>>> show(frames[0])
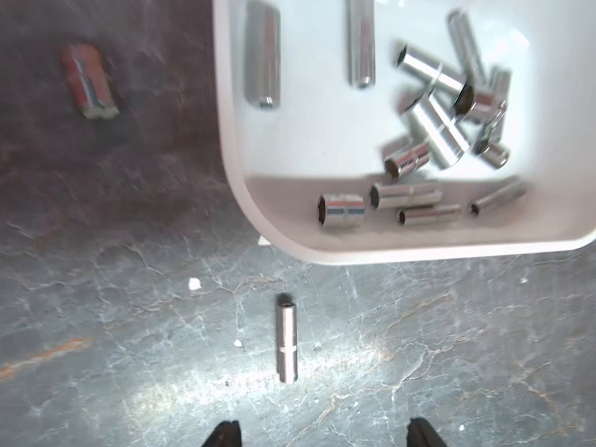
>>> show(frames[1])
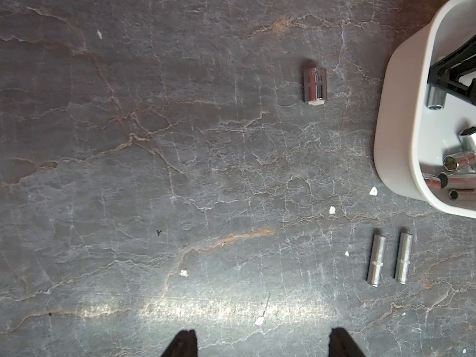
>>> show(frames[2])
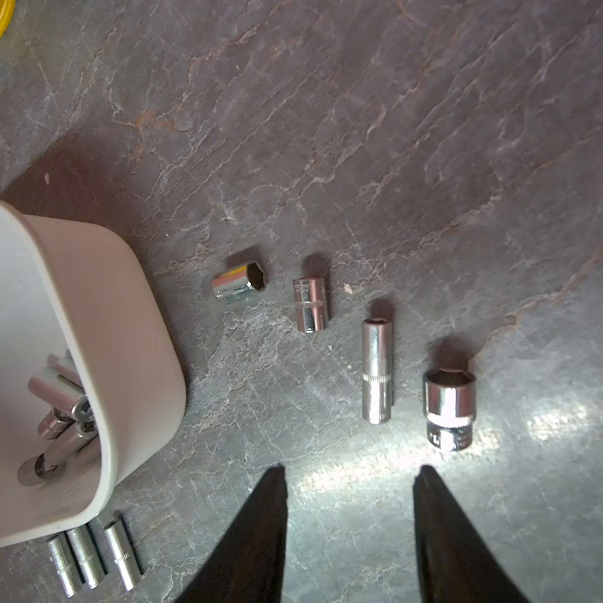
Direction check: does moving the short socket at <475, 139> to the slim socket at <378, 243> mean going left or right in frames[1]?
Left.

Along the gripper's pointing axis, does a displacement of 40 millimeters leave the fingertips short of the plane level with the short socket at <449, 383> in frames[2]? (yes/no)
Yes.

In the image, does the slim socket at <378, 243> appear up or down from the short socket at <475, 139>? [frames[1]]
Down.

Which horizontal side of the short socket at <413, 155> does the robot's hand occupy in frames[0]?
Left.

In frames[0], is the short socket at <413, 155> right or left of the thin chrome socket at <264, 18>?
Right.

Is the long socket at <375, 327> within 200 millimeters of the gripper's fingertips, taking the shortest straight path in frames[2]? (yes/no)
Yes.

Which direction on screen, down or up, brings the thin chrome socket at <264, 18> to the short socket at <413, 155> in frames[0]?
Down.

